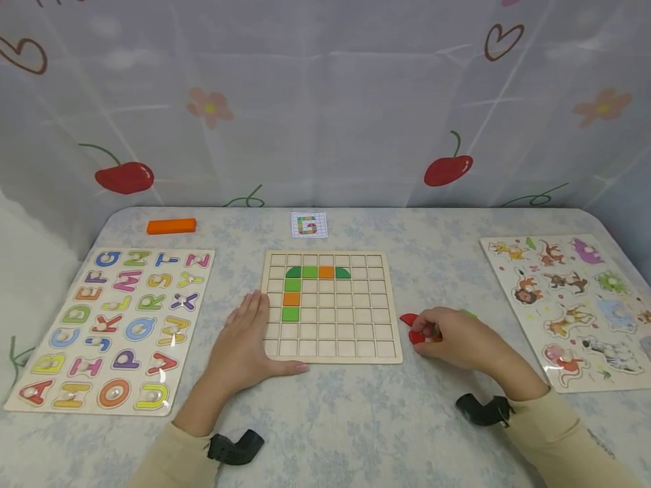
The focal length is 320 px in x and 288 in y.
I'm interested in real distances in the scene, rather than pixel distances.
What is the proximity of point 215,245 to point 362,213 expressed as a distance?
11.80 inches

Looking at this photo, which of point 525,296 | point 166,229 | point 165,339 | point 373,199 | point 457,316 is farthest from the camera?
point 373,199

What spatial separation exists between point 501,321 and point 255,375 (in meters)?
0.389

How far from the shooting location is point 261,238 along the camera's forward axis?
0.623 m

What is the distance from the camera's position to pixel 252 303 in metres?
0.520

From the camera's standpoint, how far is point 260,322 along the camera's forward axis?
0.485 metres

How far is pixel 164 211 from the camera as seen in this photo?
26.12 inches

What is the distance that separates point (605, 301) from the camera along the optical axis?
21.49 inches

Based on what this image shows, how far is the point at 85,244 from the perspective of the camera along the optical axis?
0.594 metres

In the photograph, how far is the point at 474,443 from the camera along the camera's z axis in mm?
417

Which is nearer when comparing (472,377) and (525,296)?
(472,377)

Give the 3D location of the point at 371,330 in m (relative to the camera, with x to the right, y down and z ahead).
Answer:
(0.072, 0.150, 0.508)

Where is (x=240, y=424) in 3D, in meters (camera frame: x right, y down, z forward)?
(-0.111, 0.262, 0.418)

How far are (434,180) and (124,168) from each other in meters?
0.592

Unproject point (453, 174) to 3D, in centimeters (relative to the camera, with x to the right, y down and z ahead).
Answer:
(25.1, -15.1, 64.4)

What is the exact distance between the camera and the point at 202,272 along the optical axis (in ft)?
1.864

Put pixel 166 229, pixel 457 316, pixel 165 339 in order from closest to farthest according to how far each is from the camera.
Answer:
pixel 457 316
pixel 165 339
pixel 166 229

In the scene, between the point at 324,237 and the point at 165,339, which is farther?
the point at 324,237

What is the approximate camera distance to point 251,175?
23.98 inches

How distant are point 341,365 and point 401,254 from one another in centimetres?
24.8

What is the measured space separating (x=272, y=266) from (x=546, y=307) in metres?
0.460

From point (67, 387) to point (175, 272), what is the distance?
0.752 ft

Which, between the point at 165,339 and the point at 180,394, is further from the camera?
the point at 165,339
